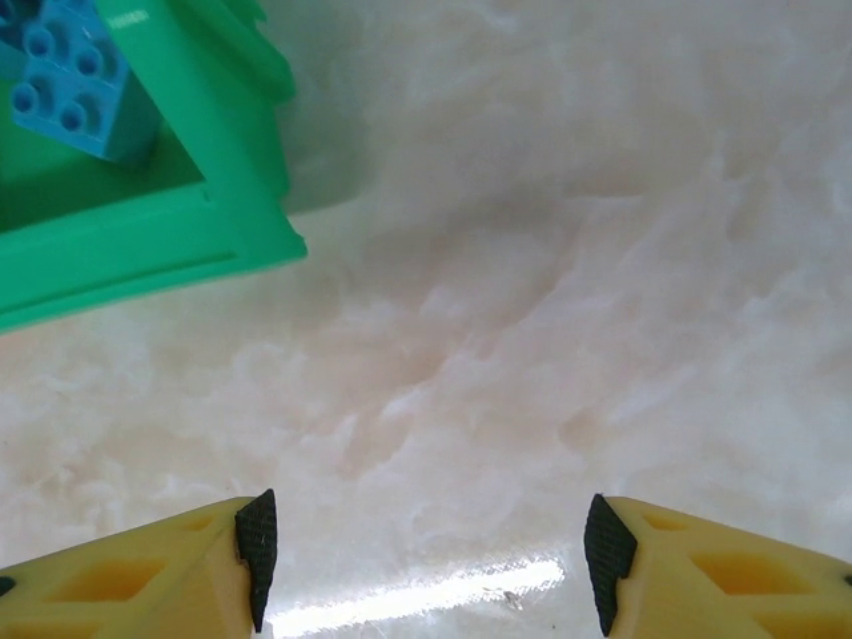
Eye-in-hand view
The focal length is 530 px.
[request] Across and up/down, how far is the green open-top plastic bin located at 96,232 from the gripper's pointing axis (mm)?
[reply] Shift 82 millimetres to the left and 37 millimetres up.
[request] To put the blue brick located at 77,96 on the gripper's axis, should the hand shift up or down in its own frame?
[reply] To aim directly at the blue brick located at 77,96, the end effector must shift, in its own frame, up.
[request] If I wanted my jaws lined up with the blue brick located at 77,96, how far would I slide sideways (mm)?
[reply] Looks like 101 millimetres to the left.
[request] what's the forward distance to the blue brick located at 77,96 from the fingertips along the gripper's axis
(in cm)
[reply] Estimated 9.5 centimetres.
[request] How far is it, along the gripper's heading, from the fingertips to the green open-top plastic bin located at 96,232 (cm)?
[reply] It's 5.8 centimetres.
